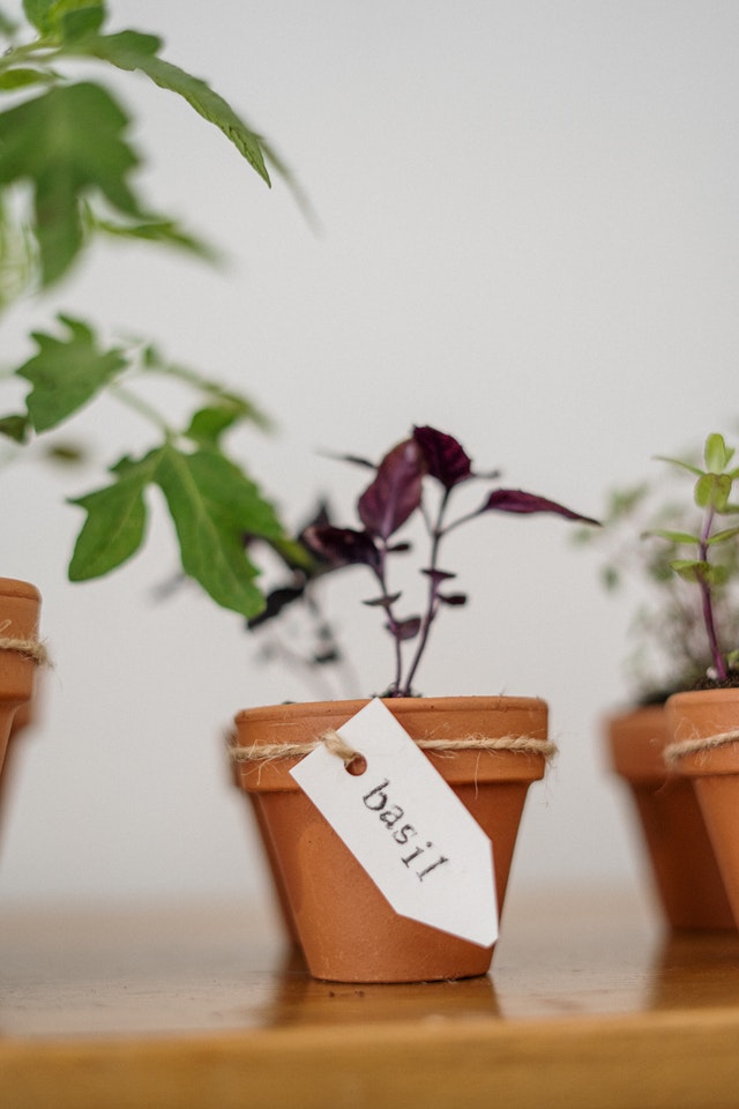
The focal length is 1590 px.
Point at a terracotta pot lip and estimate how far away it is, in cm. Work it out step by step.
Pixel: (390, 704)
Opposite edges: (236, 715), (545, 701)
Size in pixels = √((545 − 236)² + (715 − 701)²) = 309 px
Actual size ≈ 7.8 cm
Depth = focal length × actual size ÷ size in pixels = 1590 × 7.8 ÷ 309 = 40.1 cm
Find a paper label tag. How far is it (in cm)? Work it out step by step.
Pixel: (405, 827)
Opposite edges: (338, 728), (493, 943)
Size in pixels = √((493 − 338)² + (943 − 728)²) = 265 px
Actual size ≈ 6.5 cm
Depth = focal length × actual size ÷ size in pixels = 1590 × 6.5 ÷ 265 = 39.0 cm
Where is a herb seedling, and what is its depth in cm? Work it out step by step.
Pixel: (393, 514)
Opposite edges: (386, 694), (460, 445)
Size in pixels = √((460 − 386)² + (694 − 445)²) = 260 px
Actual size ≈ 7.1 cm
Depth = focal length × actual size ÷ size in pixels = 1590 × 7.1 ÷ 260 = 43.4 cm
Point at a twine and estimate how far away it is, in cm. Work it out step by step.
Pixel: (423, 744)
Opposite edges: (229, 751), (554, 744)
Size in pixels = √((554 − 229)² + (751 − 744)²) = 325 px
Actual size ≈ 8.2 cm
Depth = focal length × actual size ÷ size in pixels = 1590 × 8.2 ÷ 325 = 40.1 cm
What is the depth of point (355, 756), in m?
0.39
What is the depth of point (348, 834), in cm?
39.0
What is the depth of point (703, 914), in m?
0.52
